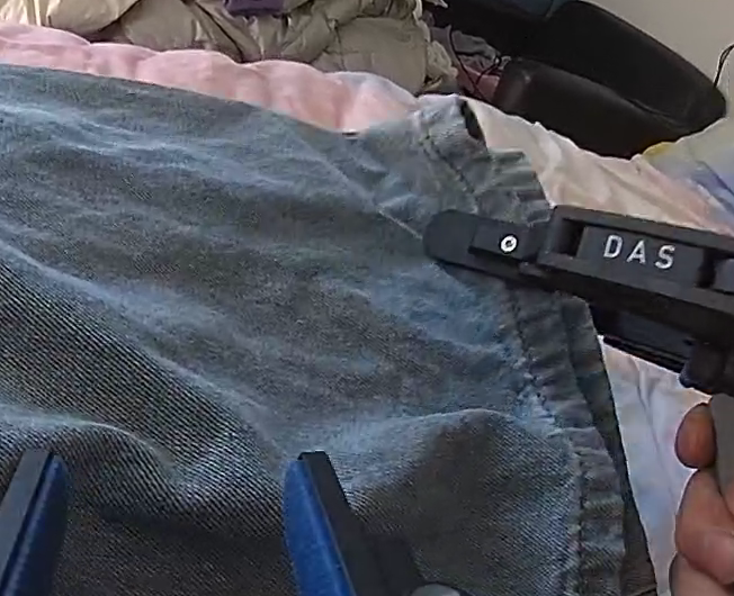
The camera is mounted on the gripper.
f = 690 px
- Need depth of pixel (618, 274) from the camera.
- 16.5 cm
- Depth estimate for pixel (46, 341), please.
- 14.7 cm
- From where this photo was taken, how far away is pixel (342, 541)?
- 9.4 cm
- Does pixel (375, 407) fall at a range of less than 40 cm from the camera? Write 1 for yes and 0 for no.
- 1
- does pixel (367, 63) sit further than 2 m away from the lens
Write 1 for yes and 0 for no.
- 0
